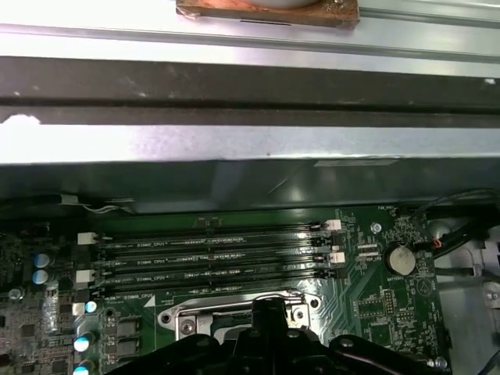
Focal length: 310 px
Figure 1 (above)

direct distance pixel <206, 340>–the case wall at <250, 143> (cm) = 7.6
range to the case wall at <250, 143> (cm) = 5.7
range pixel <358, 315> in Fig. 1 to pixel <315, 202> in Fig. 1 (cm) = 8.3
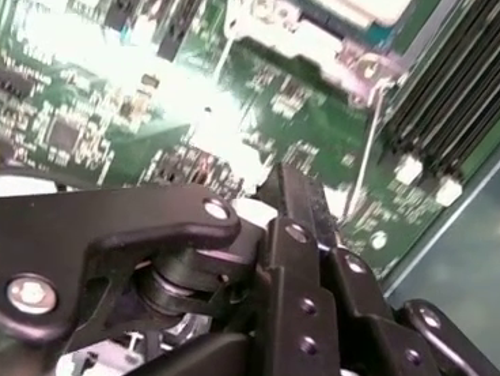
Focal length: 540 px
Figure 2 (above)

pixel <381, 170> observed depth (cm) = 23.6
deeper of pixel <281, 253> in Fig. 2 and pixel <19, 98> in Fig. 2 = pixel <19, 98> in Fig. 2
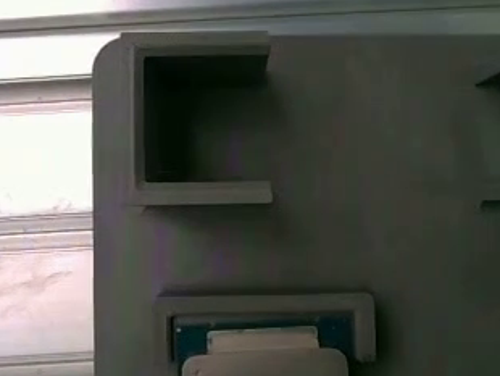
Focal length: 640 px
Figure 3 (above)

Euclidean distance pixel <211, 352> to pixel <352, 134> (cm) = 7.1
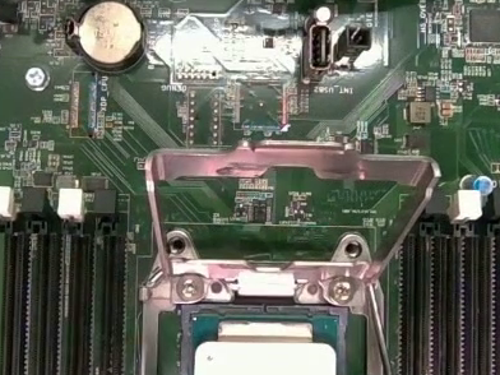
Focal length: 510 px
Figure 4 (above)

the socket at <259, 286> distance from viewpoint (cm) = 15.6
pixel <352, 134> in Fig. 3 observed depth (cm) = 18.1
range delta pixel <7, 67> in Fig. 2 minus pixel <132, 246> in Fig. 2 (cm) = 12.5
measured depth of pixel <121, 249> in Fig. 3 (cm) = 17.8
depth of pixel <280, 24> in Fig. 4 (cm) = 16.6
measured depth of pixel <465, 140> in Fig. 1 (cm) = 6.7
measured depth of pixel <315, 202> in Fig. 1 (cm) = 19.9
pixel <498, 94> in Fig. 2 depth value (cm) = 21.7
